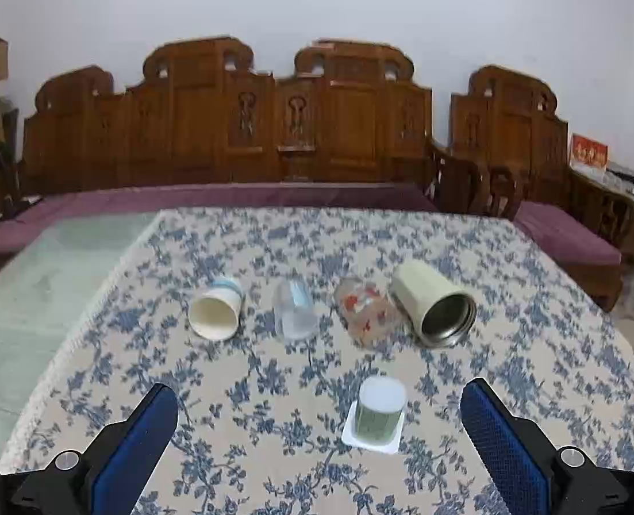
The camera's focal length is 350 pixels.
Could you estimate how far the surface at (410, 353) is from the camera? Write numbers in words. forty-six centimetres
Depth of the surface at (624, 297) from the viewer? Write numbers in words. one hundred twenty-four centimetres
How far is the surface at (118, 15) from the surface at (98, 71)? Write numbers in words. thirty-one centimetres
